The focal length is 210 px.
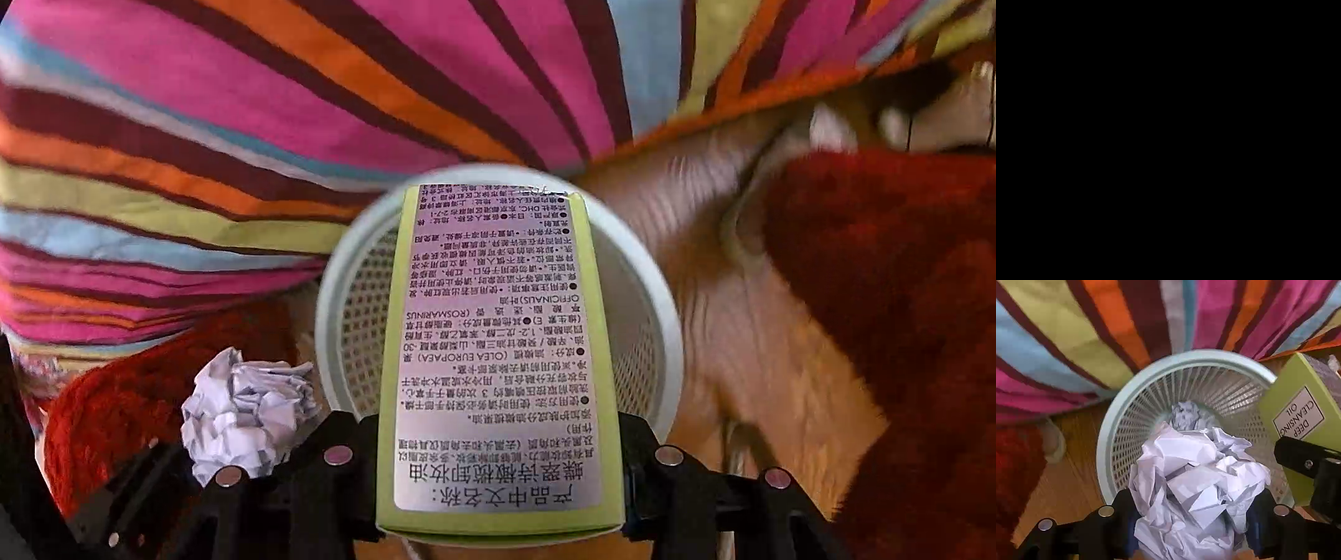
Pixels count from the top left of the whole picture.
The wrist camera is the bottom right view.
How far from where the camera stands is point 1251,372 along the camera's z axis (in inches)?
8.70

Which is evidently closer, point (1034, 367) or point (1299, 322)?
point (1034, 367)

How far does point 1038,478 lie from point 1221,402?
32.7 cm

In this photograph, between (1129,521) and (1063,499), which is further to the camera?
(1063,499)

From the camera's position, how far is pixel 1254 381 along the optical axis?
233 millimetres

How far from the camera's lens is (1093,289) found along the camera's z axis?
0.091m

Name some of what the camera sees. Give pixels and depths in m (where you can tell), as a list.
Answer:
- bed (1091,284): 0.087 m
- paper ball (1194,501)
- bin (1111,439): 0.220 m

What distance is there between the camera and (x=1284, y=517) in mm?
64

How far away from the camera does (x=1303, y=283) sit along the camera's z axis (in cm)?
10.9

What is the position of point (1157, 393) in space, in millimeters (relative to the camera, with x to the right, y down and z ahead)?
(-14, -35, 276)

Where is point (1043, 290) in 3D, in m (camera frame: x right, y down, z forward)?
(-0.065, -0.064, 0.077)

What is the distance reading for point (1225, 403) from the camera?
34.9 cm

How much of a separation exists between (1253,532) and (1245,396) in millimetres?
238

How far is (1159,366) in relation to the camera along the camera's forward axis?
21.3 cm

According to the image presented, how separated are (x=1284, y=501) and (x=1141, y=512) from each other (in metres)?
0.219

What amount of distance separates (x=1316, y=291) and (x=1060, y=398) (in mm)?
283

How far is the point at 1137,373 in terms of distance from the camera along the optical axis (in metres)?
0.232

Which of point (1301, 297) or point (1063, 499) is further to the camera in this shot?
point (1063, 499)
